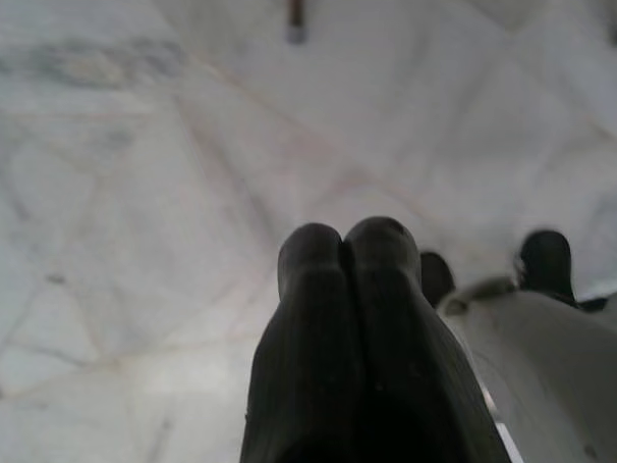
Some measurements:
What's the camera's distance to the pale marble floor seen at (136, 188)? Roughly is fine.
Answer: ~0.65 meters
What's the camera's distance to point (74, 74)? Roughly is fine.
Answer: ~0.66 meters
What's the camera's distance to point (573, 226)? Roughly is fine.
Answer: ~0.59 meters
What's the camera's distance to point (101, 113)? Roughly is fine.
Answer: ~0.65 meters
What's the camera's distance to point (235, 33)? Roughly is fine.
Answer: ~0.62 meters
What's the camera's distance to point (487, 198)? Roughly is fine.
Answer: ~0.60 meters
